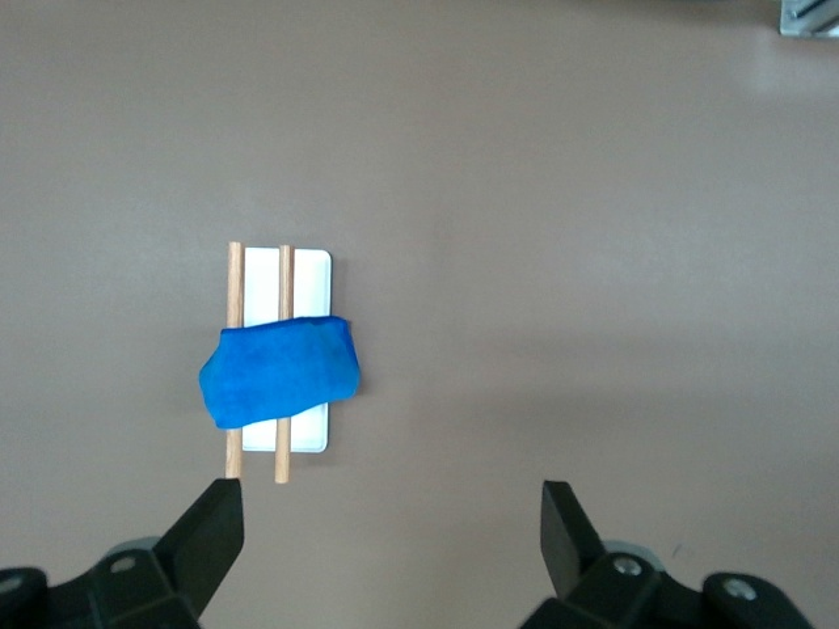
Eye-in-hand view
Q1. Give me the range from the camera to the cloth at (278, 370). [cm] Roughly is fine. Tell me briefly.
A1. The cloth at (278, 370) lies at roughly 49cm from the camera.

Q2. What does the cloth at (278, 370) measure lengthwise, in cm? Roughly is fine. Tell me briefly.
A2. In the real world, the longest dimension of the cloth at (278, 370) is about 16cm.

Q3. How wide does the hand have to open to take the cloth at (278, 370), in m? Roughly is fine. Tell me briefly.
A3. The cloth at (278, 370) is approximately 0.09m in width.

